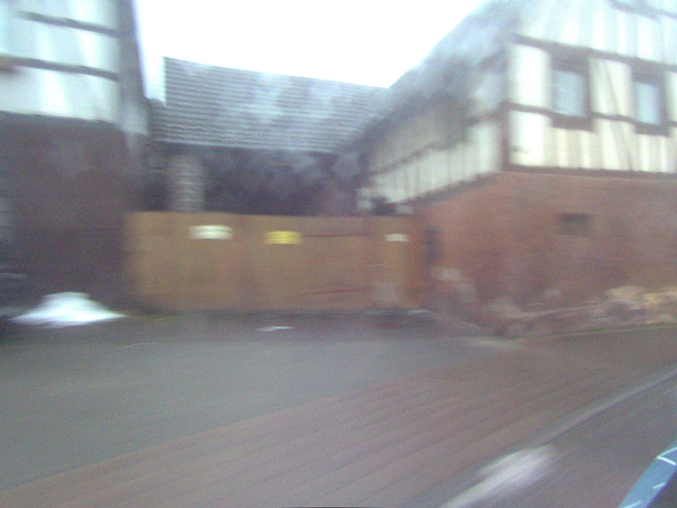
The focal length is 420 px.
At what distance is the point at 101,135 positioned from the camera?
7497 millimetres

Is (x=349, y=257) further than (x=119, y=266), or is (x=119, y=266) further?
(x=349, y=257)

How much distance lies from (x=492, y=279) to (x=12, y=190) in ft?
27.5

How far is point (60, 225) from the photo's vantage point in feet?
24.0

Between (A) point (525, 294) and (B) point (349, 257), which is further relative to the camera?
(B) point (349, 257)

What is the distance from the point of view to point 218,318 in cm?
793

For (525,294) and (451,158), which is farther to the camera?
(451,158)

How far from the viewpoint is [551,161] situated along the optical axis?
7246 millimetres

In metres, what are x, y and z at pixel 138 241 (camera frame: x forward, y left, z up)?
(7.79, 3.72, 0.23)

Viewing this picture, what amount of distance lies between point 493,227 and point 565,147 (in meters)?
1.89

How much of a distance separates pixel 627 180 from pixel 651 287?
203cm

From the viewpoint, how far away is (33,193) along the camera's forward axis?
7.22 m

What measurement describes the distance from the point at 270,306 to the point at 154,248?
2.44 metres

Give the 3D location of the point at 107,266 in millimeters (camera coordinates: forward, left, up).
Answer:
(7584, 4206, -219)

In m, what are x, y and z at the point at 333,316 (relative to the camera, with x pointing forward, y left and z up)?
(8.65, 0.10, -1.24)

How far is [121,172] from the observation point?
7.63 m

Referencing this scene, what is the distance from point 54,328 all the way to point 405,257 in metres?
6.63

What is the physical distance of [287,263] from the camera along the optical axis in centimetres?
856

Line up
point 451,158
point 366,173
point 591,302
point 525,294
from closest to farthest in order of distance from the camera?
point 525,294
point 591,302
point 451,158
point 366,173

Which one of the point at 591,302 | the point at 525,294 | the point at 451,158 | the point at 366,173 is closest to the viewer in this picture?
the point at 525,294

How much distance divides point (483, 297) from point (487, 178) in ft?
6.64

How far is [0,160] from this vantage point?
7.07 m

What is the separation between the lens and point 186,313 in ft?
26.3
